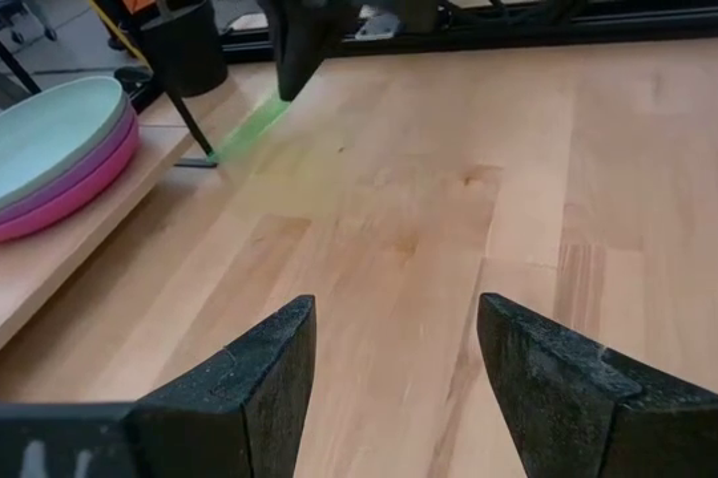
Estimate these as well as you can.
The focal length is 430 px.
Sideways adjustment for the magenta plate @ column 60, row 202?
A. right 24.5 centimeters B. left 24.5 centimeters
B
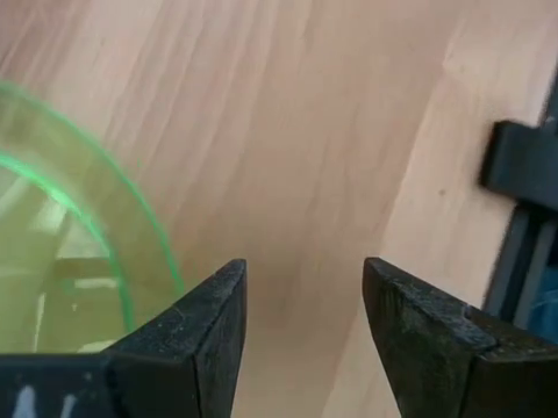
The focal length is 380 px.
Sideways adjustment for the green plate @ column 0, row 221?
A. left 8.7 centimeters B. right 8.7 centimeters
A
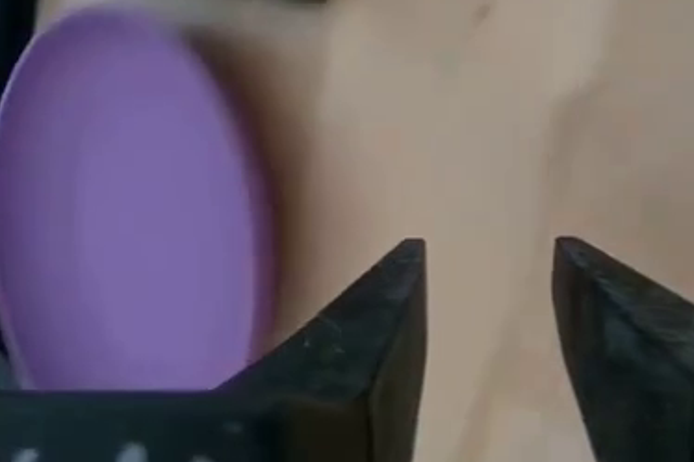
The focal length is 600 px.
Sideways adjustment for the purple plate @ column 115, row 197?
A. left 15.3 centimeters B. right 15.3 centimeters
A
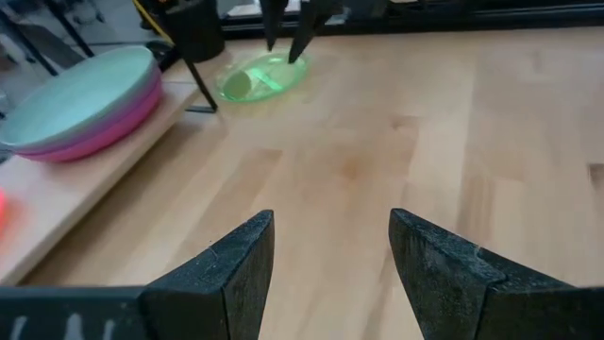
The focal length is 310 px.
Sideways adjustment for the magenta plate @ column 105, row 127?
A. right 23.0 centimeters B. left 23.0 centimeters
B
